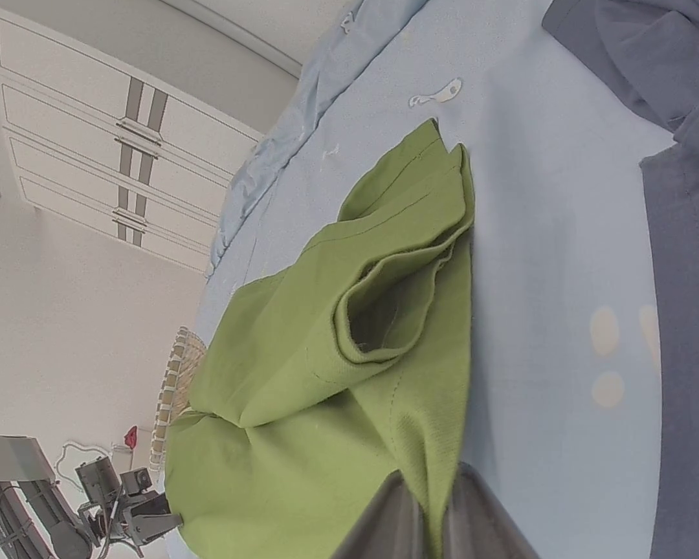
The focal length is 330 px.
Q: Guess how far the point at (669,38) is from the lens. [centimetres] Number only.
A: 7.8
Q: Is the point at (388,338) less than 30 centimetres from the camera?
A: yep
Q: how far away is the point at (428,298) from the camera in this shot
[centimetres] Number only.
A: 13.4
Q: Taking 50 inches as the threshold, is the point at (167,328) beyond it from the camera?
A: yep
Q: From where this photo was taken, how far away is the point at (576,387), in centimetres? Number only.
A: 8.6
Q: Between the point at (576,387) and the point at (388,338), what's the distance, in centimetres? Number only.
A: 7.8
